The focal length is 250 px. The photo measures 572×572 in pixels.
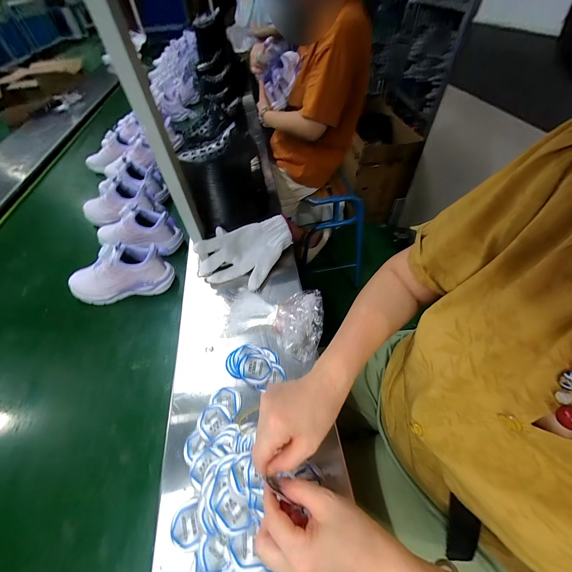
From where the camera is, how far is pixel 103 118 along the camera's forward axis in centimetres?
111.1

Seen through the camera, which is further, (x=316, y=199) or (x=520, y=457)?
(x=316, y=199)

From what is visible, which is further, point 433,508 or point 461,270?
point 433,508

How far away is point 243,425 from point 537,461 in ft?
1.007

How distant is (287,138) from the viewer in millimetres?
879

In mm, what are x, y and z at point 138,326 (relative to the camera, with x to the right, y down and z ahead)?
(-288, 79, 495)

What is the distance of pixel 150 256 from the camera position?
49.6cm

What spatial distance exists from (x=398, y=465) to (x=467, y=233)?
0.393 metres

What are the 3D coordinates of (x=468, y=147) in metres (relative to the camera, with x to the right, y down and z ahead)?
(0.826, -0.626, 1.150)

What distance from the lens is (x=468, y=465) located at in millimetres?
237

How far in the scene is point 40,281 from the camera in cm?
55.9

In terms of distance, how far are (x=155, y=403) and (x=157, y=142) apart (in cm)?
39.2

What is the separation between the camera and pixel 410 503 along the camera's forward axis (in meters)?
0.386

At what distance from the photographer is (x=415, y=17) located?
133.2 cm

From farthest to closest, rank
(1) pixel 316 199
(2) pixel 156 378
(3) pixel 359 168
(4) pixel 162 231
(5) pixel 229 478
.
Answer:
(3) pixel 359 168 > (1) pixel 316 199 > (4) pixel 162 231 > (2) pixel 156 378 > (5) pixel 229 478

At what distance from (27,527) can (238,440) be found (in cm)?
27.6

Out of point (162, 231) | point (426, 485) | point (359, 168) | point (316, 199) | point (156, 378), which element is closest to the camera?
point (426, 485)

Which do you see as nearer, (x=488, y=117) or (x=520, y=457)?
(x=520, y=457)

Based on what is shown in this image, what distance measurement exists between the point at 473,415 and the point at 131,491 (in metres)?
0.424

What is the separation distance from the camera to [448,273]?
28.3cm

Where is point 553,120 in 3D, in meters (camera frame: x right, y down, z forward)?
(0.874, -0.540, 0.830)

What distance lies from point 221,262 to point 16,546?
46.6cm

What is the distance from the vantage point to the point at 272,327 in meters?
0.438
